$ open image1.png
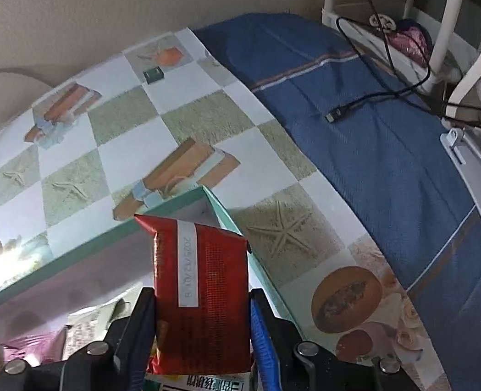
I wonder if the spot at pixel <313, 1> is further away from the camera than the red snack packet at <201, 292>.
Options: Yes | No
Yes
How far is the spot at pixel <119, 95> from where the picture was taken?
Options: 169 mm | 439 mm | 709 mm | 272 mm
272 mm
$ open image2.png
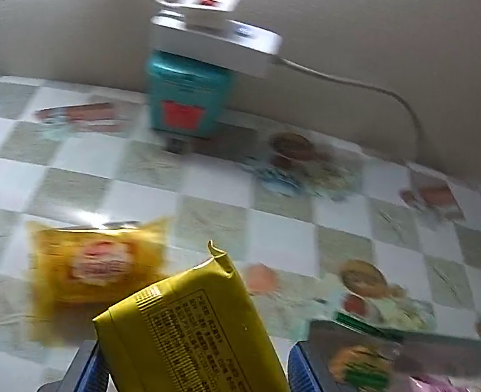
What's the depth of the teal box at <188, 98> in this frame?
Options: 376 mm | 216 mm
376 mm
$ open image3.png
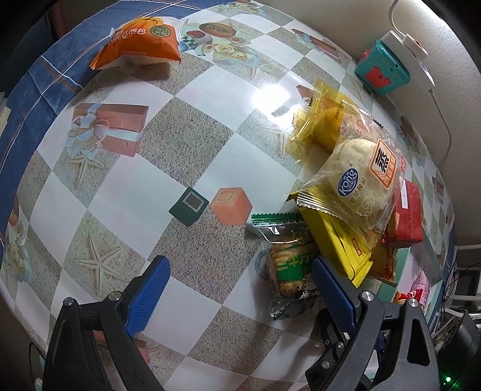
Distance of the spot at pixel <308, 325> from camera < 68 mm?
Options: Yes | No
No
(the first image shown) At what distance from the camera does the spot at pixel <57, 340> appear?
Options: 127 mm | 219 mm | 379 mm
127 mm
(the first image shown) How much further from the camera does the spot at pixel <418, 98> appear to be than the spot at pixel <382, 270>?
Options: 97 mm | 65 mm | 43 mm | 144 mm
97 mm
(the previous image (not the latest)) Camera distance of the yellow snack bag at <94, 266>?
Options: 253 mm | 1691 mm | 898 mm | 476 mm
253 mm
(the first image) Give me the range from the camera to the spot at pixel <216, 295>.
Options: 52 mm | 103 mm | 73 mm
103 mm
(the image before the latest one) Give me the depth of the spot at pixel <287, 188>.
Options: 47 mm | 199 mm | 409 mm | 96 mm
409 mm
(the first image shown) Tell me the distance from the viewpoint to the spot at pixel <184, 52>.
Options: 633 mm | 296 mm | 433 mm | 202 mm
296 mm
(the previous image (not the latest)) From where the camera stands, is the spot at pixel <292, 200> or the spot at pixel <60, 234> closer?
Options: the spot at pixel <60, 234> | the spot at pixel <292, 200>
the spot at pixel <60, 234>
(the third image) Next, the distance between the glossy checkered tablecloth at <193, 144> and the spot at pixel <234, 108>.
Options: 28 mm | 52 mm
52 mm
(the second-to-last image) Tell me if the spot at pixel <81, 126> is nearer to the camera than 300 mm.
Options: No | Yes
No
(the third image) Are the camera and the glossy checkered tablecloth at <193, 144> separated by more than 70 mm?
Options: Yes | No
Yes
